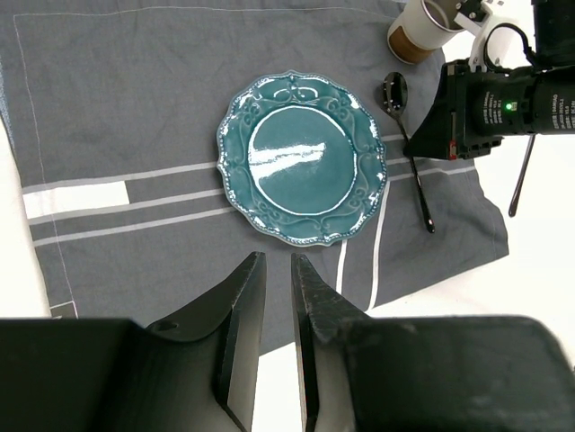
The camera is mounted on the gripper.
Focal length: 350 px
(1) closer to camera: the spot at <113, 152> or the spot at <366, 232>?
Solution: The spot at <113, 152>
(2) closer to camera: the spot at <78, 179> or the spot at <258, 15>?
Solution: The spot at <78, 179>
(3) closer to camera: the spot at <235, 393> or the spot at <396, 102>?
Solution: The spot at <235, 393>
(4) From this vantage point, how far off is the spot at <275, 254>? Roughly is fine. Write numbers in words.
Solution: Fifteen inches
